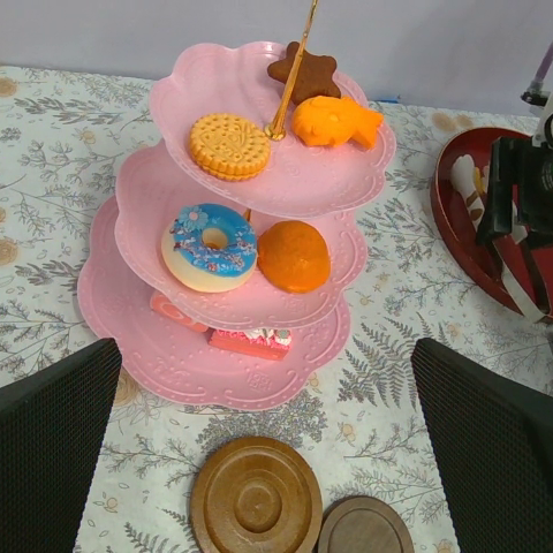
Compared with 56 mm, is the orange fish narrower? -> Yes.
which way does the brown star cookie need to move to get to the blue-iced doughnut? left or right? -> Left.
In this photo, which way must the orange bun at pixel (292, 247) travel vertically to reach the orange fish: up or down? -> Up.
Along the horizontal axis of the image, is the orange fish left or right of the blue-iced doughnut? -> Right.
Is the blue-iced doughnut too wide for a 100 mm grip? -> No.
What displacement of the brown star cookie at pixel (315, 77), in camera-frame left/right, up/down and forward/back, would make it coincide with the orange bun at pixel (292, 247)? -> Left: 14 mm, down: 110 mm, forward: 46 mm.
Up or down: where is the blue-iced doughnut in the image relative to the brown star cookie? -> Down.
